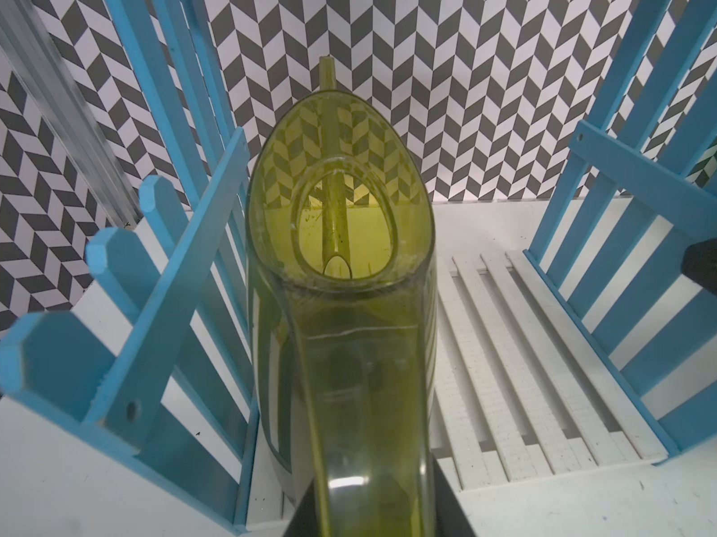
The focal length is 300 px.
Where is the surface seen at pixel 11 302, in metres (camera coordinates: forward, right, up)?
(0.297, -0.349, -0.032)

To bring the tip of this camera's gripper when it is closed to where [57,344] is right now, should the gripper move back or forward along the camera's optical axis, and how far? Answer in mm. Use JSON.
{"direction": "back", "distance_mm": 22}

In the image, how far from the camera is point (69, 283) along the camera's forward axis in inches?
13.99

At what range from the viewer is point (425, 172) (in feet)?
1.453

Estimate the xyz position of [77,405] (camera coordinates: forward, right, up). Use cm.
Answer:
(7.2, -6.9, -3.2)

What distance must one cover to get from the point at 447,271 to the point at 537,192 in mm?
267

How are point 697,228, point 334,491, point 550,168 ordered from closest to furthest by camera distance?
1. point 334,491
2. point 697,228
3. point 550,168

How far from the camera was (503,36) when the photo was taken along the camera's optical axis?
0.361m

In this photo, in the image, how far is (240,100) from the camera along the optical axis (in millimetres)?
373

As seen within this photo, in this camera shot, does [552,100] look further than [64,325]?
Yes

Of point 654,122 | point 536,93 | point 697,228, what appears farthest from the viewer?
point 536,93

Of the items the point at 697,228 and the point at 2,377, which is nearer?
the point at 2,377

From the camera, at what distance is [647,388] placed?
21.3cm

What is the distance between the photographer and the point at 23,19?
11.74 inches

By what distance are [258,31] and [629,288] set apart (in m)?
0.418

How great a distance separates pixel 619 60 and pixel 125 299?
34.1cm

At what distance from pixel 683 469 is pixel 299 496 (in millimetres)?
276

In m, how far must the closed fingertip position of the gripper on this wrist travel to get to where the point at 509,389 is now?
0.191

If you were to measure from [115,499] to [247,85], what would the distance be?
390 millimetres

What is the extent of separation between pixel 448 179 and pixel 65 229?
49.9 cm

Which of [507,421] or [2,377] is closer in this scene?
[2,377]

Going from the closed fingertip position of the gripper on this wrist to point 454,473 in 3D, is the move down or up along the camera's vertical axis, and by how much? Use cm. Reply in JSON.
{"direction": "down", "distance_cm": 7.1}

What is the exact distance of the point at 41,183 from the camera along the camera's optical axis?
33.0 cm

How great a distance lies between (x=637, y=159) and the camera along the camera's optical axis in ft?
0.707

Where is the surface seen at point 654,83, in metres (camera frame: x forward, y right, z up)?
(0.212, 0.201, 0.119)

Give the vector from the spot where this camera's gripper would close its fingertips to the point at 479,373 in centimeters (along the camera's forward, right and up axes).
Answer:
(15.1, 9.9, -2.7)

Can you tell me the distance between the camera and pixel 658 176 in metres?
0.202
